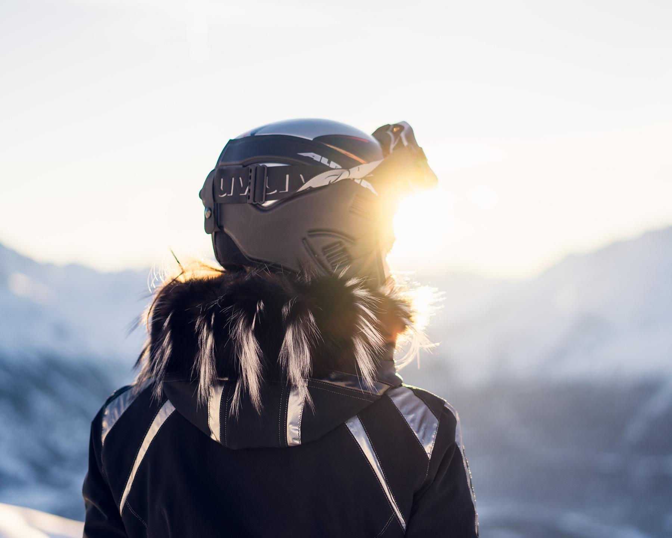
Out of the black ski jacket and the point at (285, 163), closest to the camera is the black ski jacket.
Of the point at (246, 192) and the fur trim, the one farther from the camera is the point at (246, 192).
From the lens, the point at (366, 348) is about 85.8 centimeters away.
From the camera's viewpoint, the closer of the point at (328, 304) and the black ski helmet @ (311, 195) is the point at (328, 304).
